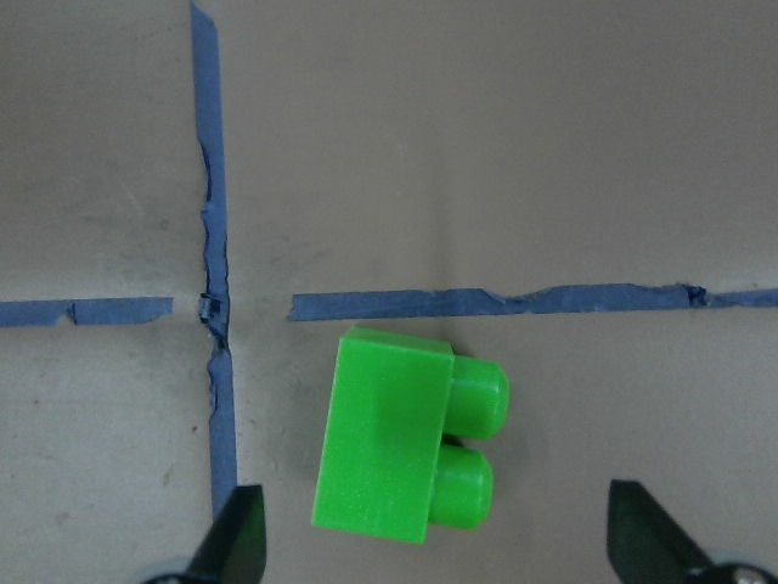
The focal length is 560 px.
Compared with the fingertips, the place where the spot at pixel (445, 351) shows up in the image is higher.
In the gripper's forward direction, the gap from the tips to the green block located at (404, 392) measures 2.3 cm.
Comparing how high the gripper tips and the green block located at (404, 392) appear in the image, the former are lower.
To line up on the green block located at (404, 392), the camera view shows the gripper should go up.
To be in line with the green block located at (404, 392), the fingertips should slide 0.8 cm left.
